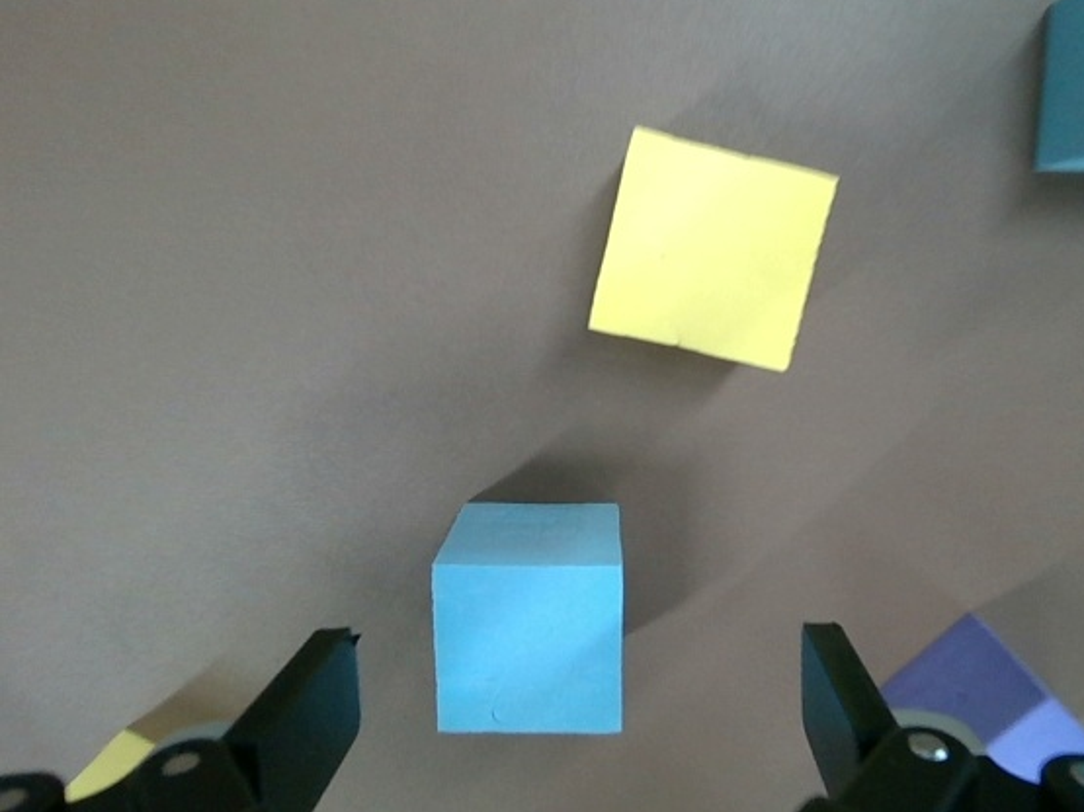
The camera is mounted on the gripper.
Quick one: is the light blue cube @ (528, 574) under 32 millimetres wide? True or false? False.
Please report the distance between the lens and the purple block @ (965, 678). Roughly is fine. Write numbers in words. Two hundred eighty-six millimetres.
Please tell me the depth of the light blue cube @ (528, 574) as seen from the camera. Roughly is fine. Write numbers in words. Two hundred thirty-eight millimetres.
